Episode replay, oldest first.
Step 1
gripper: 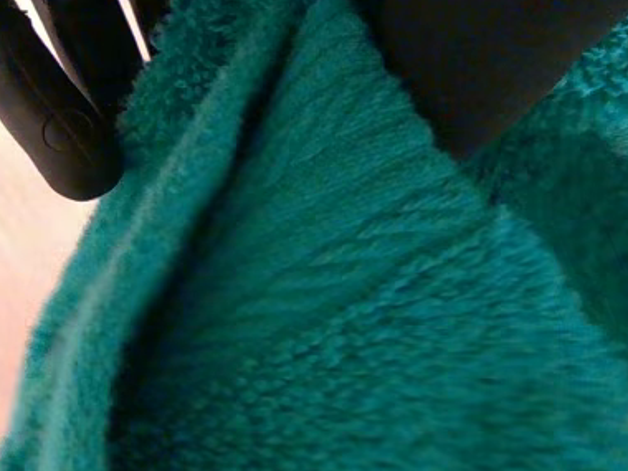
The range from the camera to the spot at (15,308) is 48 cm.
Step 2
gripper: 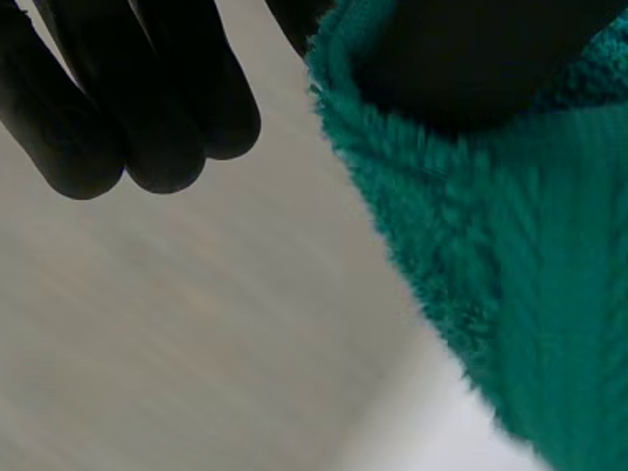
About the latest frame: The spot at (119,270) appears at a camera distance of 52 cm.
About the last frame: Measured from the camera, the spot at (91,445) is 52 cm away.
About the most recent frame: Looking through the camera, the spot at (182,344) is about 54 cm away.
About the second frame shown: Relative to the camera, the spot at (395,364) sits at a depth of 60 cm.
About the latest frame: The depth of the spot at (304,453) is 58 cm.
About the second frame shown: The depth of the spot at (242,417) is 56 cm.
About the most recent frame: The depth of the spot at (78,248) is 51 cm.
